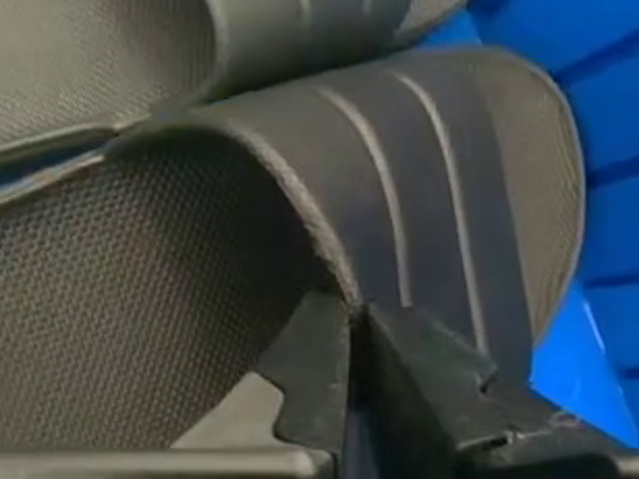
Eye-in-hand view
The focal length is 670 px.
The spot at pixel 113,139 is how far from the camera in millimeters?
150 millimetres
Distance of the spot at pixel 432,71 relative to the spot at pixel 208,297 in millimeters?
76 millimetres
Compared to the spot at pixel 432,71, how much farther from the lens is the spot at pixel 588,368 in millimeters?
71 millimetres
From the camera's point of view, which is nearer: the spot at pixel 208,297 or the spot at pixel 395,320?
The spot at pixel 395,320
depth of the spot at pixel 249,303 relative to the spot at pixel 339,285, how much more
In millimeters, please.
56 millimetres
Could you work out the distance between the spot at pixel 588,368 and the spot at pixel 339,285 in millimeters?
159 millimetres
